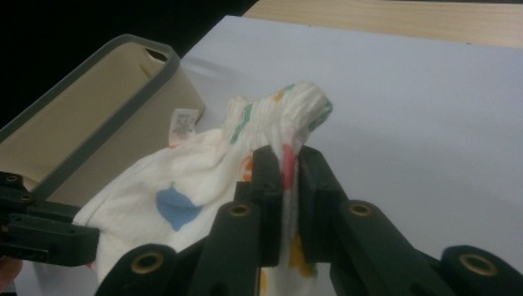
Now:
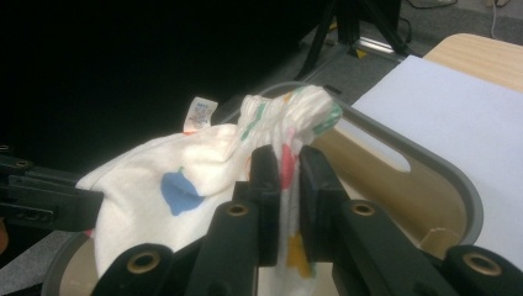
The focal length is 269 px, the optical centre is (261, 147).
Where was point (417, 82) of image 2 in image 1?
[225, 29]
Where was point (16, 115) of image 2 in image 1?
out of view
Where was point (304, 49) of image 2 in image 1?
hidden
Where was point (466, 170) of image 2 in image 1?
[233, 67]
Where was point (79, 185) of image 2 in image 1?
moved
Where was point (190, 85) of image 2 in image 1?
hidden
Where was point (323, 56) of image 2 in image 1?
hidden
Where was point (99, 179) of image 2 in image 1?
moved
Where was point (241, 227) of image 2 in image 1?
on the gripper
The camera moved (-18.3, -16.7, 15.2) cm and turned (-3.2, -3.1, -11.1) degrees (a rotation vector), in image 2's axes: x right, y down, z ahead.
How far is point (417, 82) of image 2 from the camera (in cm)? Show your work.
In image 1: (225, 29)
Lens distortion: small
Without the rotation = (225, 29) rotated by (3.2, 3.1, 11.1) degrees = (264, 8)
Disparity in x = 264 - 417 = -153 px
Pixels from centre = 264 - 261 = 3 px
Depth = (focal length · move right - pixels from centre · move ahead) / disparity = (269 · (-18.3) - 3 · 15.2) / (-153) = (-4922.7 - 45.6) / (-153) = -4968.3 / (-153) = 32.5 cm
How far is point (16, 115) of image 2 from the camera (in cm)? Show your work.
In image 1: out of view, so can't triangulate
Depth ≈ 73.9 cm
